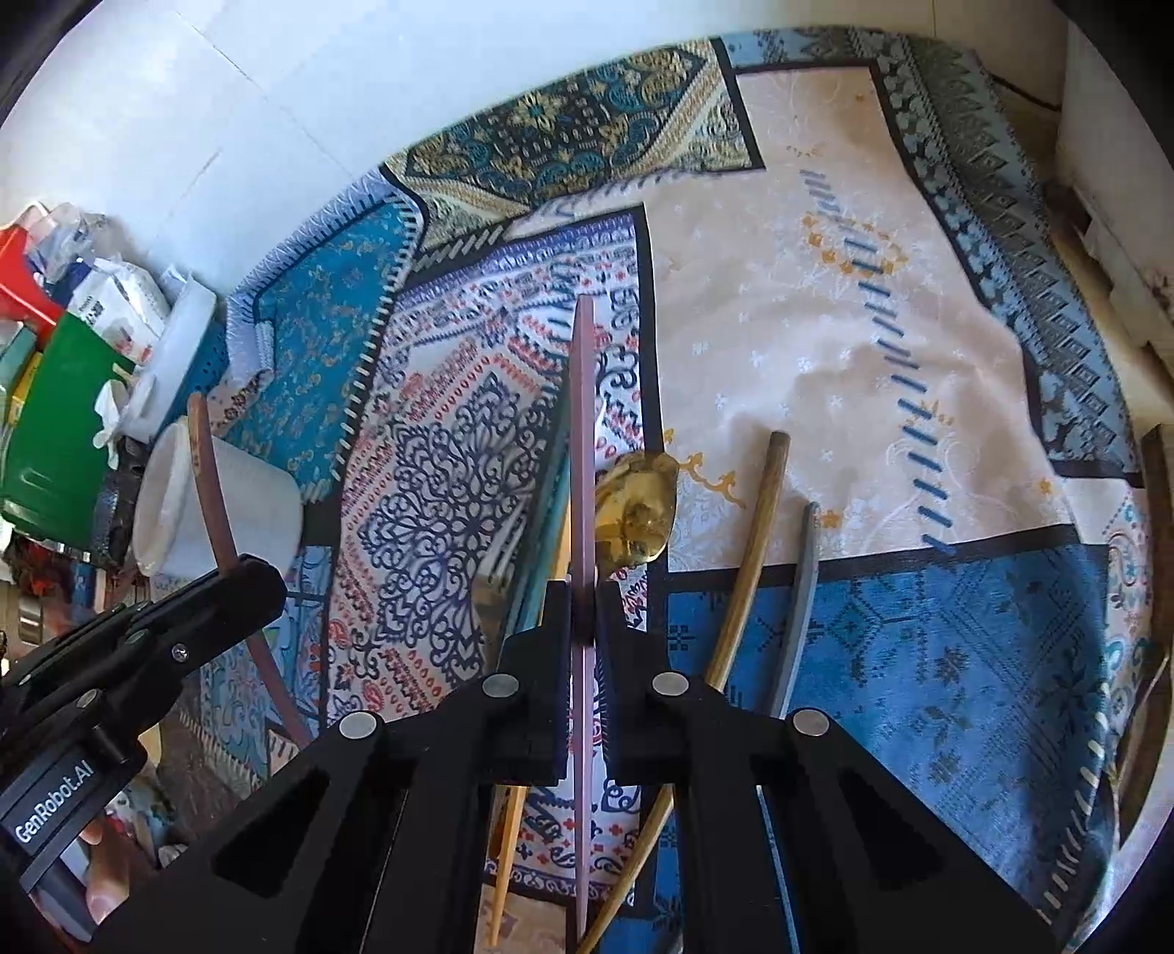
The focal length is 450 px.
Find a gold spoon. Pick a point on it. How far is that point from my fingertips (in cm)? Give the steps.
Where the fingertips would meet: pixel (577, 610), depth ≈ 12.9 cm
Gold spoon: pixel (637, 494), depth ≈ 16.6 cm
Ahead = object depth − fingertip depth = 16.6 − 12.9 = 3.7 cm
Right of the fingertips ≈ 2.3 cm
Down from the fingertips ≈ -3.3 cm
Distance = √(ahead² + right² + down²) = √(3.7² + 2.3² + (-3.3)²) = 5.5 cm
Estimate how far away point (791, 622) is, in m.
0.130
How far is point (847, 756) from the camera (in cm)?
5.5
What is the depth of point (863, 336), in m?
0.148
